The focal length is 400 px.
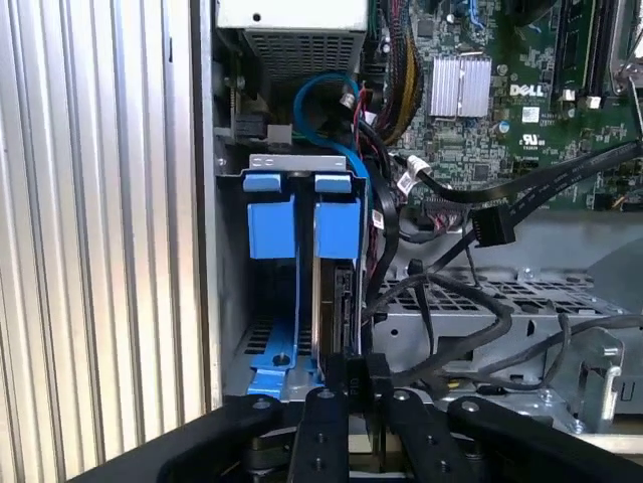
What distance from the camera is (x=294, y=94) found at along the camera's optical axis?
0.270m

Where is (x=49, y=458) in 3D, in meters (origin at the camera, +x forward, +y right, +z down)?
(0.371, -0.257, 0.201)

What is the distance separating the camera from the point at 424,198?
0.316 meters

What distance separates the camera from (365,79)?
0.982 ft

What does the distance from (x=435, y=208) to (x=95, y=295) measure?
0.300 m

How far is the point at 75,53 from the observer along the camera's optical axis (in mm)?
316

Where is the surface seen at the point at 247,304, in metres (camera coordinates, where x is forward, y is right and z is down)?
(0.268, -0.050, 0.040)

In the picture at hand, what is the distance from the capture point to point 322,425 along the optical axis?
98mm

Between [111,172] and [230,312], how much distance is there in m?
0.192

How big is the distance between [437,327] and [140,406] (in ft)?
0.940

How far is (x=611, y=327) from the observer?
0.713 ft

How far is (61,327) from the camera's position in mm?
352

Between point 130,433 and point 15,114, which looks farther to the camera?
point 130,433

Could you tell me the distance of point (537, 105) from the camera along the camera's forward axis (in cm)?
30.5

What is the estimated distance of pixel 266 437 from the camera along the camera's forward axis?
0.347 feet

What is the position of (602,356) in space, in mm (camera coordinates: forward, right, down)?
(201, 143, 57)

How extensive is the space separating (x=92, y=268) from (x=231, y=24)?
26.8 centimetres

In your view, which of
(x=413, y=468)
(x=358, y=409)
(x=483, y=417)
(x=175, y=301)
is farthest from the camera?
(x=175, y=301)

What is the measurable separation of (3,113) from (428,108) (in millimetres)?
344

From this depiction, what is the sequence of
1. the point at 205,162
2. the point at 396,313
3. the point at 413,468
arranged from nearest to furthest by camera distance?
the point at 413,468 → the point at 205,162 → the point at 396,313

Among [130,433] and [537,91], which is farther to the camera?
[130,433]

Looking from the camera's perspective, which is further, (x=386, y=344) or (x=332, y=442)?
(x=386, y=344)

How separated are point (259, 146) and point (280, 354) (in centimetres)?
12.0
